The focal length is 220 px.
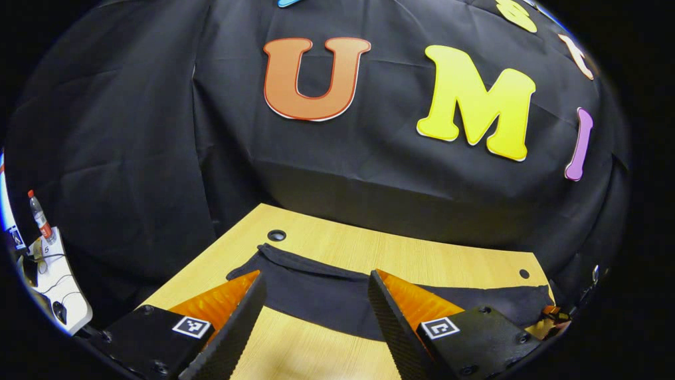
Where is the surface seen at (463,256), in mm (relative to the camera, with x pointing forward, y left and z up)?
(561, -404, -237)

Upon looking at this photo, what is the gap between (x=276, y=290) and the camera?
37.8 cm

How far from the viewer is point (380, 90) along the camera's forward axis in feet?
1.560

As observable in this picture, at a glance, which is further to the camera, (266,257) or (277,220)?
(277,220)

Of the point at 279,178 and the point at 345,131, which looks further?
the point at 279,178

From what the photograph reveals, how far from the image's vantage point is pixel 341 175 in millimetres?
590

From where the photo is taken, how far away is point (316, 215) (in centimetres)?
68.5

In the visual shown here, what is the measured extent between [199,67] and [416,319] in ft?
2.887

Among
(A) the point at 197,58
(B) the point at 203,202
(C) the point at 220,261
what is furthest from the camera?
(B) the point at 203,202

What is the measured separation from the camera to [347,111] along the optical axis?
1.705 feet

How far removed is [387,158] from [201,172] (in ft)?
2.163

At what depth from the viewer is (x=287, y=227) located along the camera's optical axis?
61.7 centimetres

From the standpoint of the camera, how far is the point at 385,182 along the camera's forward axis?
1.866 ft

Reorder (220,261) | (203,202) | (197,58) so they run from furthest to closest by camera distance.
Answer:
(203,202), (197,58), (220,261)

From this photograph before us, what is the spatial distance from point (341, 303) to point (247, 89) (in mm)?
707

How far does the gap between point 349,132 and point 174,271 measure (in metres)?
0.948

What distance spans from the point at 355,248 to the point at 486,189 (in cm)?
41.9

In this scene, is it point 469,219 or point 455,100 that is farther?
point 469,219

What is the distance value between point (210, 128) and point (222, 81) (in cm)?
19.6

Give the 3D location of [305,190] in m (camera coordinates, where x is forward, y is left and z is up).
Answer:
(0.646, 0.097, -0.002)

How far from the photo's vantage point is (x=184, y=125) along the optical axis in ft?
1.881

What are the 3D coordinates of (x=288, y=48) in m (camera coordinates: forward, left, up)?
(0.480, 0.134, 0.472)

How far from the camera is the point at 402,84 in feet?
1.493
